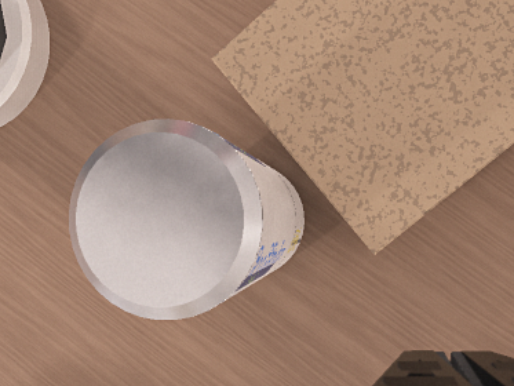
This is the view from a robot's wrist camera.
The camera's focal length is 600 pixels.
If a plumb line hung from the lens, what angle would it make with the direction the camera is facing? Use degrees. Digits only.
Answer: 10
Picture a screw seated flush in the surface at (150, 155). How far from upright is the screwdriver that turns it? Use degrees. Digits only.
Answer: 0
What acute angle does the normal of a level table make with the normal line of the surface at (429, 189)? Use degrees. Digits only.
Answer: 0
